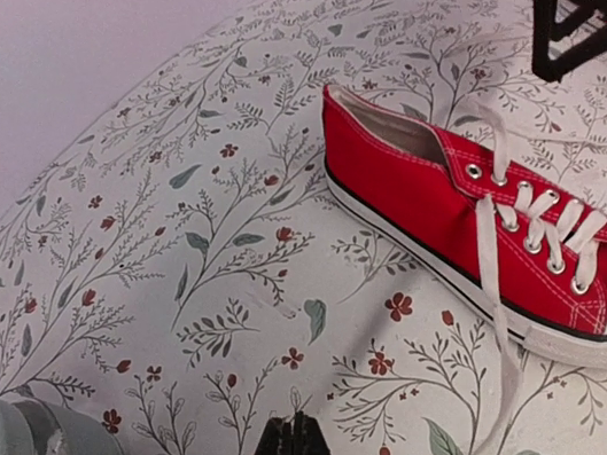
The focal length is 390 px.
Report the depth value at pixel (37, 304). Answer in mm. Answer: 285 millimetres
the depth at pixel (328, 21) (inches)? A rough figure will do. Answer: 17 inches
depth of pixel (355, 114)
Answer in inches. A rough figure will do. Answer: 9 inches
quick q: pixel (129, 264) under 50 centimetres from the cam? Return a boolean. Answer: true
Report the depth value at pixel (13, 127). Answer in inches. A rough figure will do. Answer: 14 inches
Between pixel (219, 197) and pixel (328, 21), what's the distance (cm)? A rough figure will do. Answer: 29 centimetres
